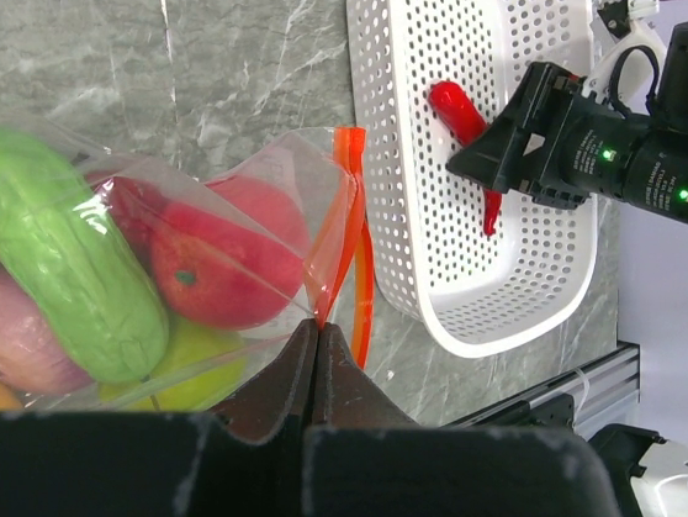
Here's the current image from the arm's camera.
The 3D distance between the spot at [608, 422] and the spot at [16, 77] comes to 782 millimetres.
Depth-wise, of the spot at [16, 77] and the spot at [72, 360], the nearer is the spot at [72, 360].
In camera coordinates, the spot at [164, 228] has a depth of 248 millimetres.
Weighing the spot at [114, 346] against the spot at [477, 227] for camera distance, the nearer is the spot at [114, 346].
Seen from the camera, the spot at [608, 422] lies at a depth of 688 millimetres.
The spot at [179, 68] lies at a distance from the spot at [477, 227] of about 313 millimetres.
